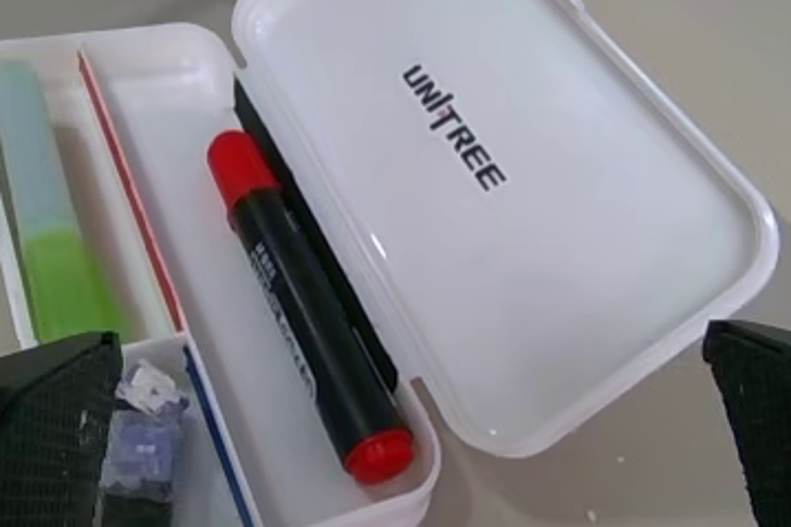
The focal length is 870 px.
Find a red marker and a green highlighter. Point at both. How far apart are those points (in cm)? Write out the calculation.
Red marker: at (369, 435), depth ≈ 20.2 cm
Green highlighter: at (71, 298), depth ≈ 21.4 cm
Difference in the image plane ≈ 8.0 cm
Depth difference = 21.4 - 20.2 = 1.2 cm
Straight-line distance = √(difference in the image plane² + depth difference²) = √(8.0² + 1.2²) = 8.1 cm
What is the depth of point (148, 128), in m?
0.281
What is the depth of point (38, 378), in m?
0.080
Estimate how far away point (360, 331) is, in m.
0.224
